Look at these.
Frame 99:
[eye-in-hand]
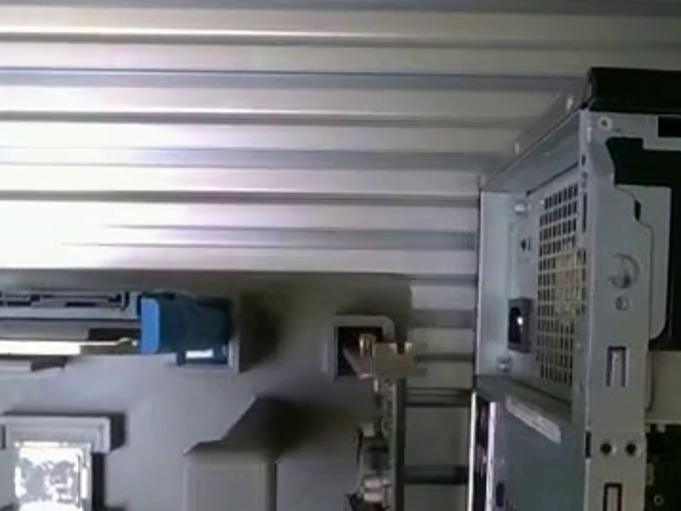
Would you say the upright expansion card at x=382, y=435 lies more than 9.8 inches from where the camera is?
Yes.

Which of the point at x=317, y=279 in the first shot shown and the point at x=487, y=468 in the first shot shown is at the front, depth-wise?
The point at x=487, y=468 in the first shot shown.

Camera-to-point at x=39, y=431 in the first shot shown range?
About 14.0 inches.

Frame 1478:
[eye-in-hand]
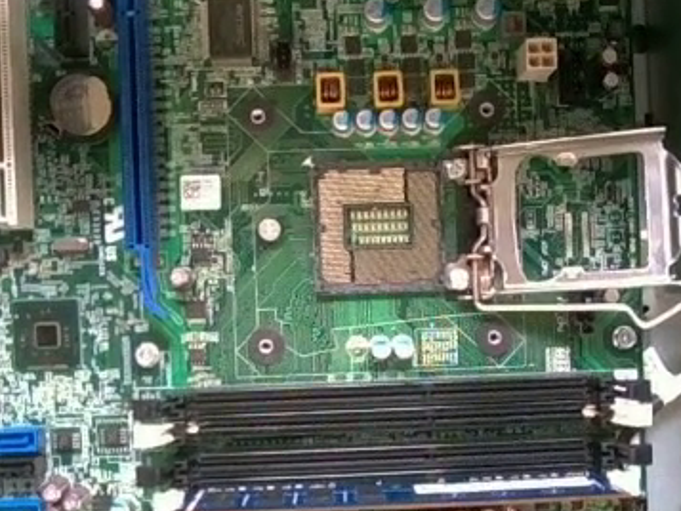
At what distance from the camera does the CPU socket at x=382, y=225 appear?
About 9.7 inches.

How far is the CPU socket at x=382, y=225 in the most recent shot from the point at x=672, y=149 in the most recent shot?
About 3.8 inches.

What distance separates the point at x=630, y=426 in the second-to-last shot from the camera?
About 8.1 inches.

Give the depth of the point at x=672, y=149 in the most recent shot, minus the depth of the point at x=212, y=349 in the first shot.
-3.4 inches.

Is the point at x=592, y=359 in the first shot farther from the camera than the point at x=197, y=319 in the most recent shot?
No.

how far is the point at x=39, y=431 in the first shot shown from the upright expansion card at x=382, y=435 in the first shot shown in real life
About 6.7 inches.

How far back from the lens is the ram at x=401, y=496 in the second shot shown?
About 8.8 inches.

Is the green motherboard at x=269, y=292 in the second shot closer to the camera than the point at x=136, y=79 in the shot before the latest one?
Yes.

